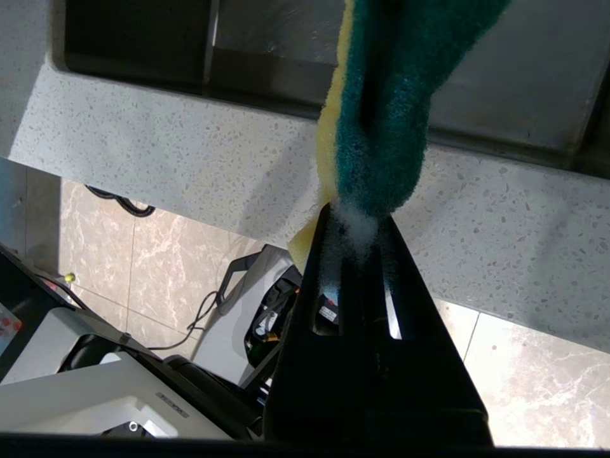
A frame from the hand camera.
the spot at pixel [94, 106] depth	38.3 centimeters
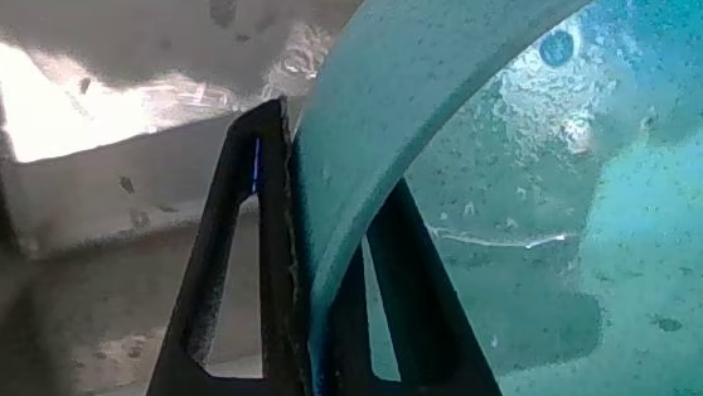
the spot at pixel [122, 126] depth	42.3 centimeters
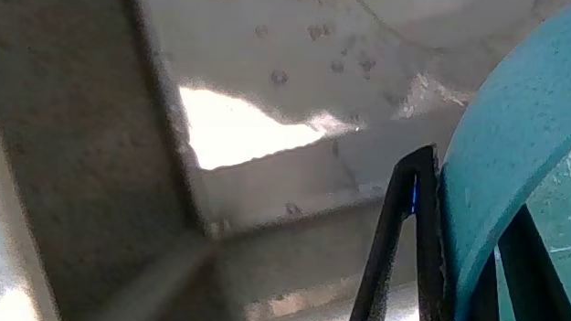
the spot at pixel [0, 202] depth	23.0 centimeters
